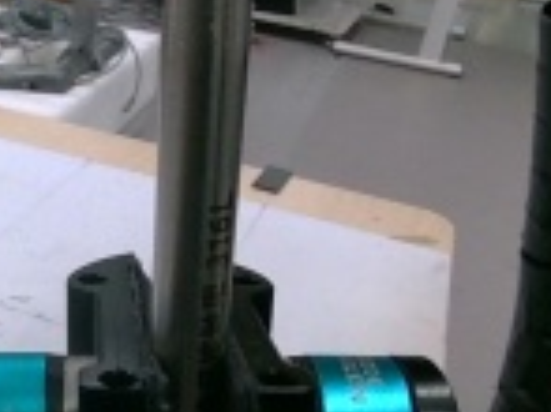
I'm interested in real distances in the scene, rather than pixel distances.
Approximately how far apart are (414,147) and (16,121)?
214.2cm

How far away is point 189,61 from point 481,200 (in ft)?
7.72

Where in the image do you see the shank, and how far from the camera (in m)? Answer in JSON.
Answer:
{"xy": [208, 121], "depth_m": 0.083}

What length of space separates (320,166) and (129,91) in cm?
57.9

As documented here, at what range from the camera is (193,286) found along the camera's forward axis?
0.09 m

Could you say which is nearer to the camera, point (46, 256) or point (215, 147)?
point (215, 147)

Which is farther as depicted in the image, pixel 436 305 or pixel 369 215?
pixel 369 215

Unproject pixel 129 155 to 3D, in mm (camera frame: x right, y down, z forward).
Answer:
(-108, -38, 601)

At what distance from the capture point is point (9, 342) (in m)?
0.37

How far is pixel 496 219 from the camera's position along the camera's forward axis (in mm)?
2284

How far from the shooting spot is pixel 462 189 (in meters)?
2.42

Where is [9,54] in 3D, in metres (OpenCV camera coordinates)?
(-0.712, -0.414, 2.143)

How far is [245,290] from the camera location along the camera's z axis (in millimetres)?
104

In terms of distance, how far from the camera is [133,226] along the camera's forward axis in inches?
19.66

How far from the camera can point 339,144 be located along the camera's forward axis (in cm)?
259.6

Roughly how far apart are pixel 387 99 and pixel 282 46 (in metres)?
0.63

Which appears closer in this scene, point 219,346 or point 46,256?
point 219,346

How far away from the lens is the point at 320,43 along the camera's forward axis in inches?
144.89
